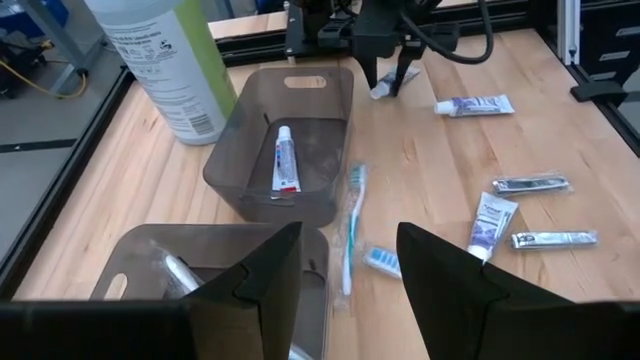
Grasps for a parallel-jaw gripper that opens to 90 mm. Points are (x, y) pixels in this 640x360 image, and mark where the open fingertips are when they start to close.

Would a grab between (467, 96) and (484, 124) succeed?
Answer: Yes

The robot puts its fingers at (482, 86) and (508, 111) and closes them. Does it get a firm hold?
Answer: No

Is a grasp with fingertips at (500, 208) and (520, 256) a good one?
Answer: No

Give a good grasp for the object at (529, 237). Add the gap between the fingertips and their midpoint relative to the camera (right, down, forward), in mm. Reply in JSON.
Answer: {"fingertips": [[543, 225], [560, 257]], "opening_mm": 36, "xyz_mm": [227, 57, 318]}

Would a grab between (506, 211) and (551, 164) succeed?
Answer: No

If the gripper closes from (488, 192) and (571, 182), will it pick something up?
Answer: Yes

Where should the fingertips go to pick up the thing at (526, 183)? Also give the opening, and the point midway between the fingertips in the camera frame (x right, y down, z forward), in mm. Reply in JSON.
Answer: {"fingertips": [[520, 172], [537, 200]], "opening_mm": 39, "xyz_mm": [230, 3, 358]}

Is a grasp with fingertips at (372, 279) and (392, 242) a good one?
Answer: Yes

